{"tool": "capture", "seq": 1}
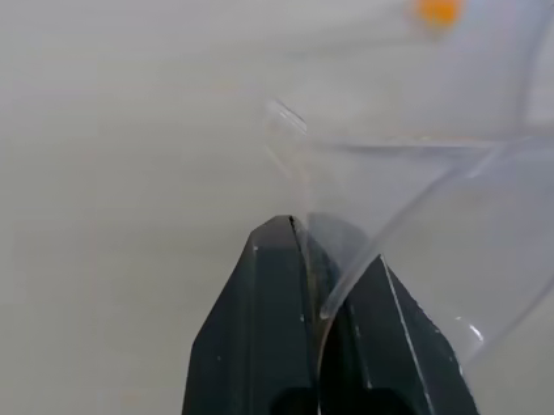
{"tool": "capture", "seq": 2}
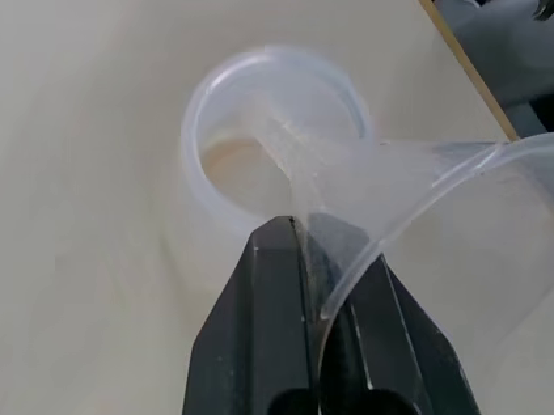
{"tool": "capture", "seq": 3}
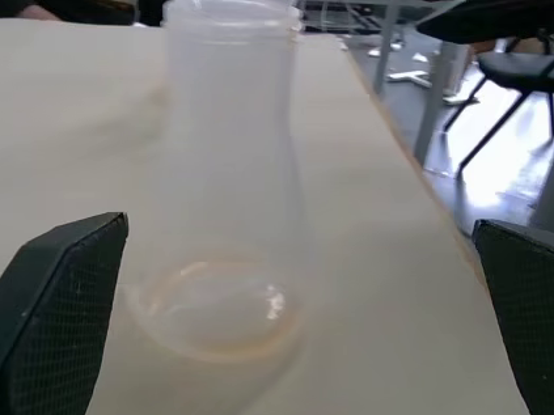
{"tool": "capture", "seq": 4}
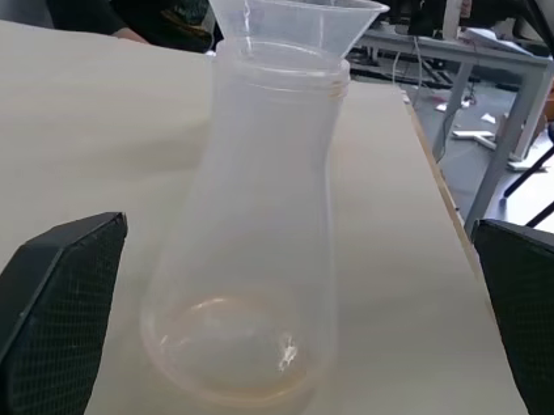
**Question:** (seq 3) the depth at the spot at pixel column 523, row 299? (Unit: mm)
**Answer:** 85

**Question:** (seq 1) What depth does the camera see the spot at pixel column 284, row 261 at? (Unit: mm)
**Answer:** 74

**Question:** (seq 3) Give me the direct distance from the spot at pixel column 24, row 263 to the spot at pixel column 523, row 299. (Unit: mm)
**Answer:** 77

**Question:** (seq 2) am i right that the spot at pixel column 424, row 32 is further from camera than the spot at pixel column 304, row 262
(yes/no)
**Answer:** yes

